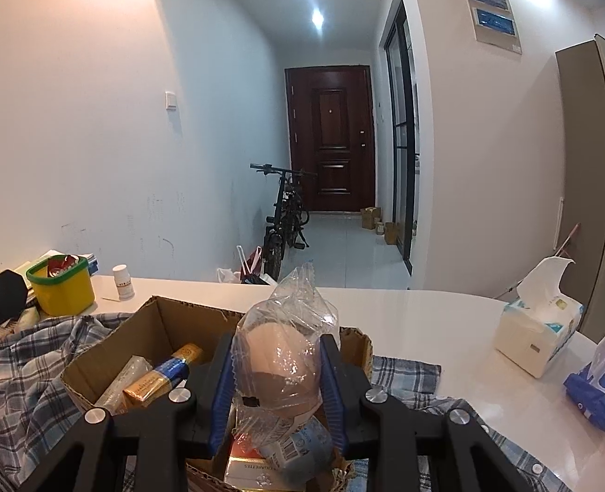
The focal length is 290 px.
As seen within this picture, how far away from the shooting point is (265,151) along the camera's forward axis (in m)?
2.78

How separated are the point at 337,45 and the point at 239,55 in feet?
6.47

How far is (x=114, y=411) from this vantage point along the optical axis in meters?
0.16

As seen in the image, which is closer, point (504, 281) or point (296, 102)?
point (504, 281)

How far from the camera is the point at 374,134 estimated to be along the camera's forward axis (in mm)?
3708

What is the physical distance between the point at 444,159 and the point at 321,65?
3.06m

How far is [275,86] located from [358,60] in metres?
1.32

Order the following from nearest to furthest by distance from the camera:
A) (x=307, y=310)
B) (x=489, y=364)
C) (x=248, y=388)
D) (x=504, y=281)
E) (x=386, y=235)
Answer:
(x=248, y=388), (x=307, y=310), (x=489, y=364), (x=504, y=281), (x=386, y=235)

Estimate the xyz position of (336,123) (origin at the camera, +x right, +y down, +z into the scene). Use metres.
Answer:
(0.497, -1.707, 3.736)

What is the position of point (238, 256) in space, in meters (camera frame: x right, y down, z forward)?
(-0.477, 0.079, 2.088)

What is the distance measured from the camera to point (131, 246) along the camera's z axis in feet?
3.17

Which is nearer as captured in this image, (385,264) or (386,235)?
(385,264)

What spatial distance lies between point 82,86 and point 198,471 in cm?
106.9

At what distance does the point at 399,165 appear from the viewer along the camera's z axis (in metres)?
2.69

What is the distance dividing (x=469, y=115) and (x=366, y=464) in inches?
61.00

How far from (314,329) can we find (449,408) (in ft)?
0.62

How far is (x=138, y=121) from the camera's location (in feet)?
3.12

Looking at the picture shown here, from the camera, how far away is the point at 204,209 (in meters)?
1.57

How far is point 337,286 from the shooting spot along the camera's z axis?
208.2 cm

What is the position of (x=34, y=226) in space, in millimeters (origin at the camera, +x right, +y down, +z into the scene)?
(-727, -73, 526)

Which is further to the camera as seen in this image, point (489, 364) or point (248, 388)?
point (489, 364)

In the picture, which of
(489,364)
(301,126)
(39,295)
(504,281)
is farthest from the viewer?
(301,126)

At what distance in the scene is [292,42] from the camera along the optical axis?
304.6 cm
